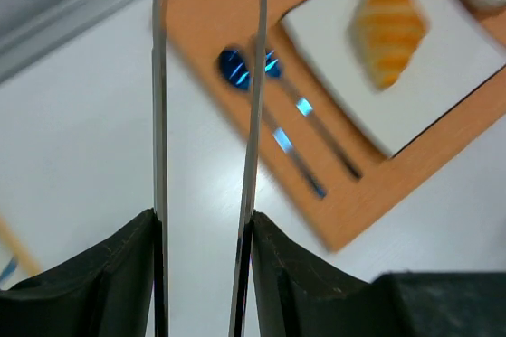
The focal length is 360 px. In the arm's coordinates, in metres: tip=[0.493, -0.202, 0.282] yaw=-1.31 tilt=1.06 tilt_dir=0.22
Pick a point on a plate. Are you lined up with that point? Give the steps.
Plate: at (456, 56)
Spot straight below the gripper: (198, 233)
Error right in the image ≈ 0.320 m
Error up in the image ≈ 0.215 m
Image right, in the arm's axes = (cos(yaw), sin(yaw)) = (cos(-1.31), sin(-1.31)) = (0.258, -0.966)
Image up, in the arm's axes = (-sin(yaw), cos(yaw)) = (0.966, 0.258)
Move = error right × image right + error up × image up = 0.320 × (0.258, -0.966) + 0.215 × (0.966, 0.258) = (0.290, -0.254) m
Goal = tip + move = (0.493, -0.202) + (0.290, -0.254) = (0.783, -0.456) m
Length of the move = √(0.290² + (-0.254)²) = 0.386 m
Lined up (within 0.02 m)? 0.386 ≥ 0.02, so no
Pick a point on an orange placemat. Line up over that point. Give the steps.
Orange placemat: at (213, 11)
Spot straight below the gripper: (198, 233)
Error right in the image ≈ 0.016 m
Error up in the image ≈ 0.260 m
Image right, in the arm's axes = (cos(yaw), sin(yaw)) = (cos(-1.31), sin(-1.31)) = (0.258, -0.966)
Image up, in the arm's axes = (-sin(yaw), cos(yaw)) = (0.966, 0.258)
Move = error right × image right + error up × image up = 0.016 × (0.258, -0.966) + 0.260 × (0.966, 0.258) = (0.255, 0.052) m
Goal = tip + move = (0.493, -0.202) + (0.255, 0.052) = (0.748, -0.150) m
Length of the move = √(0.255² + 0.052²) = 0.260 m
Lined up before the move (within 0.02 m)? 0.260 ≥ 0.02, so no
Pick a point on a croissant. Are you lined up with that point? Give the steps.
Croissant: at (390, 27)
Spot straight below the gripper: (198, 233)
Error right in the image ≈ 0.217 m
Error up in the image ≈ 0.229 m
Image right, in the arm's axes = (cos(yaw), sin(yaw)) = (cos(-1.31), sin(-1.31)) = (0.258, -0.966)
Image up, in the arm's axes = (-sin(yaw), cos(yaw)) = (0.966, 0.258)
Move = error right × image right + error up × image up = 0.217 × (0.258, -0.966) + 0.229 × (0.966, 0.258) = (0.277, -0.151) m
Goal = tip + move = (0.493, -0.202) + (0.277, -0.151) = (0.770, -0.353) m
Length of the move = √(0.277² + (-0.151)²) = 0.315 m
Lined up (within 0.02 m)? 0.315 ≥ 0.02, so no
